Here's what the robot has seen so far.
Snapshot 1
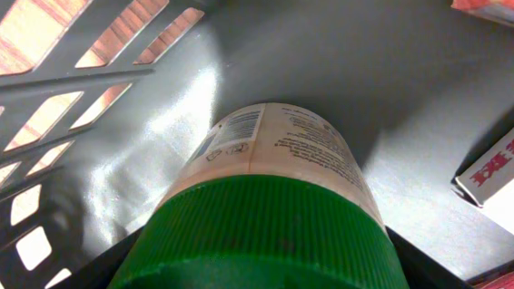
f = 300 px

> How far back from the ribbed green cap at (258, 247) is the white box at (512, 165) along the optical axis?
4.8 cm.
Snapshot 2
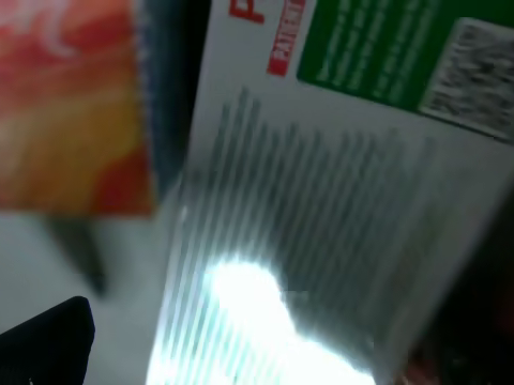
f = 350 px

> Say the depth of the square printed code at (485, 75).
4.5 cm.
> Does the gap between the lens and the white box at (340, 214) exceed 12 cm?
No.
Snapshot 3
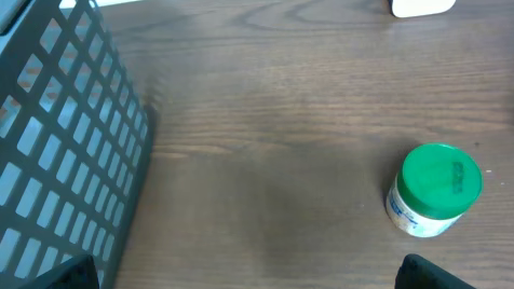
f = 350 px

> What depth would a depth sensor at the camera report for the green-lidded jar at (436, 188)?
30.3 cm.
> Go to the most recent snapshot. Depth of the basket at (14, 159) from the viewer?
21.9 cm.
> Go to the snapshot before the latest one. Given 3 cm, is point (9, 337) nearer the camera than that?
No.
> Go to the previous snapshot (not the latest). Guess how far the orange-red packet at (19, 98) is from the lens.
4.3 cm.
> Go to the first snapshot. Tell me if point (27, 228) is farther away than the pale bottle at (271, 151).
Yes.
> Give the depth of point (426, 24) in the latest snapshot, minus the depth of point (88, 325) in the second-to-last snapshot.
41.6 cm.
